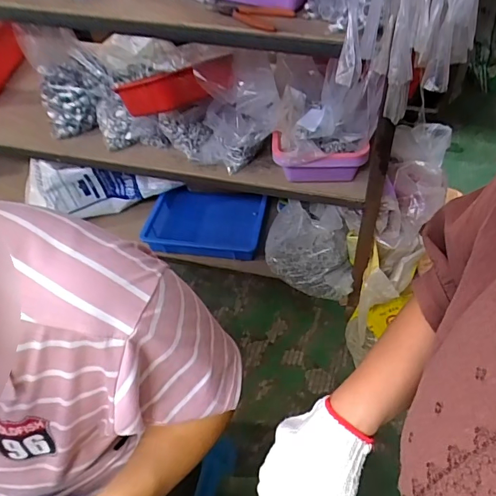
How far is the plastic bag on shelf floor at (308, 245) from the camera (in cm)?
121.2
